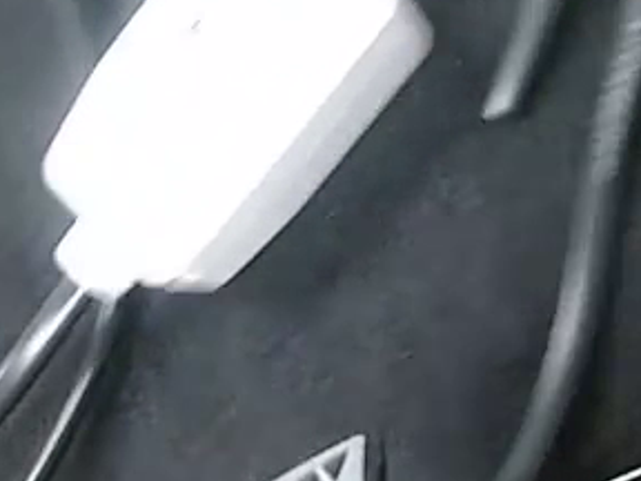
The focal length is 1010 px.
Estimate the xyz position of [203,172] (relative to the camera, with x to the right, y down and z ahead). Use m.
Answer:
(-0.015, -0.009, 0.138)

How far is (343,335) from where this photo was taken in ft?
0.48

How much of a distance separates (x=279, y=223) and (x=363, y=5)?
1.24 inches

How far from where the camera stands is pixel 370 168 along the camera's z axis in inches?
5.84

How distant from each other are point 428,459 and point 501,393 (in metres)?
0.01

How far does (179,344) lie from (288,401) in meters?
0.02

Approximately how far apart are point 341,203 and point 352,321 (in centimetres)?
1.7

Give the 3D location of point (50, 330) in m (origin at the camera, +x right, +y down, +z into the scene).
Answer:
(-0.042, 0.014, 0.163)

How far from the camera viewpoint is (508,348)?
0.14 m

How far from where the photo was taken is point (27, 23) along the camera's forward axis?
17.8cm

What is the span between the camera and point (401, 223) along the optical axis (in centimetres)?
14.5

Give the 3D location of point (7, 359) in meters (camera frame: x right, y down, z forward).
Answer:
(-0.050, 0.019, 0.168)

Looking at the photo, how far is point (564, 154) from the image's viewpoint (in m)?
0.14

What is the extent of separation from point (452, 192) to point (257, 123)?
2.9 cm

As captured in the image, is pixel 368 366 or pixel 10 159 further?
pixel 10 159

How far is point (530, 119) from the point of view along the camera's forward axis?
0.457 feet

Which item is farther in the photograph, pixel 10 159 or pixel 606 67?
pixel 10 159

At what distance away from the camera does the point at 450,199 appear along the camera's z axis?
143mm

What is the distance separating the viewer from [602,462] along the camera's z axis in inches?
5.09

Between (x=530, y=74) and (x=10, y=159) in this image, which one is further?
(x=10, y=159)
